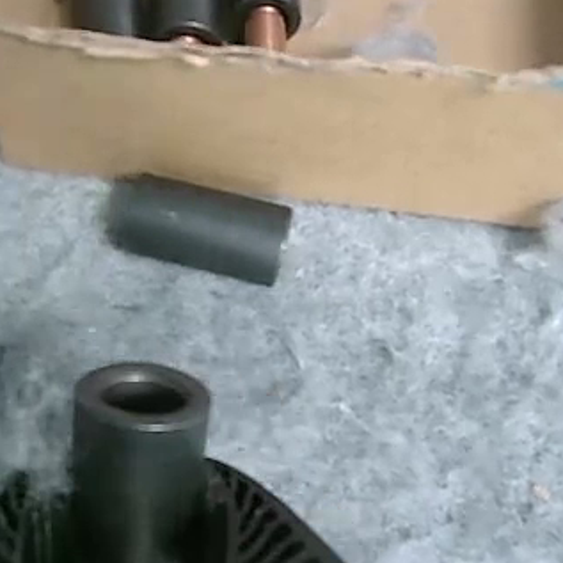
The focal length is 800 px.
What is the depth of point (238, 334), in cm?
17.0
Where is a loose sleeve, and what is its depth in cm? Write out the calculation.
Position in the image: (201, 229)
Edge pixels: (185, 268), (204, 188)
Apparent span = √((204 − 185)² + (268 − 188)²) = 82 px
Actual span ≈ 1.7 cm
Depth = focal length × actual span / apparent span = 800 × 1.7 / 82 = 16.6 cm
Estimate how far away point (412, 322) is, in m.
0.173
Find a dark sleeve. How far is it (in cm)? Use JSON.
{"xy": [137, 475], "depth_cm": 10.4}
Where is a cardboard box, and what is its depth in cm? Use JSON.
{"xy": [331, 112], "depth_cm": 15.3}
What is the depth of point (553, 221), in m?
0.170
